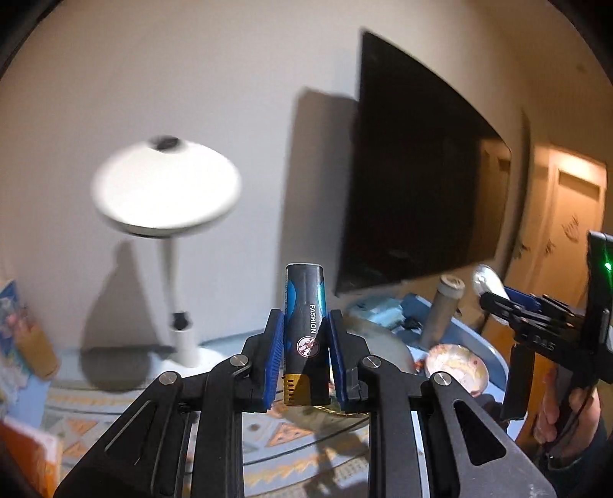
Prompt: Give me the range from the camera to the spot at pixel (485,344). (in mm) No need to be exact.
Response: approximately 434 mm

Prompt: Who's closer to the camera, the dark screen at (417,171) or the white desk lamp at (168,191)?
Response: the white desk lamp

Prompt: What's the distance from my viewpoint to the spot at pixel (469,200), in mm? No need to be exact.
Response: approximately 600 mm

Prompt: distance from camera to the spot at pixel (148,325), in mm? No need to be exact.
Response: approximately 410 mm

